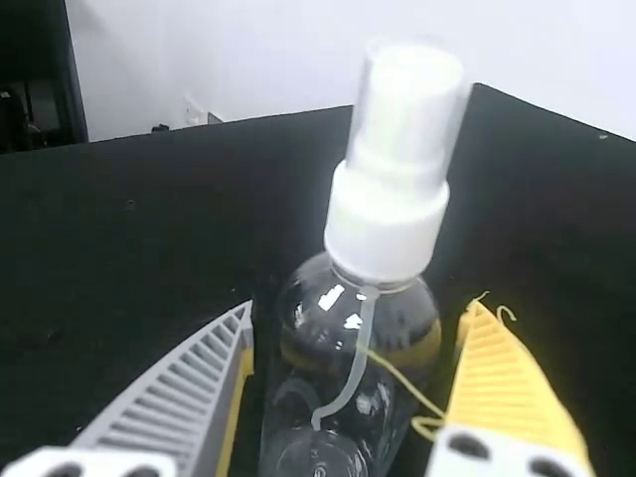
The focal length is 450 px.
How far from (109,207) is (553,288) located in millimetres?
298

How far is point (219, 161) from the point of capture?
1.268 ft

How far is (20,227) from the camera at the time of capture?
282mm

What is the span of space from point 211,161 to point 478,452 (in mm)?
344

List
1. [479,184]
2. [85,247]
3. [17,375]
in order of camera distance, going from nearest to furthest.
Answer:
[17,375] → [85,247] → [479,184]

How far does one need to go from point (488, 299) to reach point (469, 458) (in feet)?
0.716

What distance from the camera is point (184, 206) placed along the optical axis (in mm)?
323

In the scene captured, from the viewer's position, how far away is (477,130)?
0.519 m

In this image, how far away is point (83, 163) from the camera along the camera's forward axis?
357 mm

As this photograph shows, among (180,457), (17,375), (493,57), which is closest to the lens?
(180,457)

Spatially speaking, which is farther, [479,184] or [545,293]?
[479,184]

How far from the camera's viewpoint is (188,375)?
0.095 m

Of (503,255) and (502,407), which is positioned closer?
(502,407)

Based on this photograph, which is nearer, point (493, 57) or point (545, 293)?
point (545, 293)

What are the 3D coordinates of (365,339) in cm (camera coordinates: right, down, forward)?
(1.4, 2.6, 10.9)

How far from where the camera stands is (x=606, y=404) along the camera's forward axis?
0.216m

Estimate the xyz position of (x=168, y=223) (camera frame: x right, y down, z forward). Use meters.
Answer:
(-0.093, -0.006, 0.303)

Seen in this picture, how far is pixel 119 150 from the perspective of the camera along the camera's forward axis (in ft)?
1.255

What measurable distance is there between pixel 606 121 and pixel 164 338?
2.151 ft

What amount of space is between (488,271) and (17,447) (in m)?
0.267

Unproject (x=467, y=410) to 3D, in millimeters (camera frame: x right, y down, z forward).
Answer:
(30, 33, 84)

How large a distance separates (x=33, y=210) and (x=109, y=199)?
47 mm

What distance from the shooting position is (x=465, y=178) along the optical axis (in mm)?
409
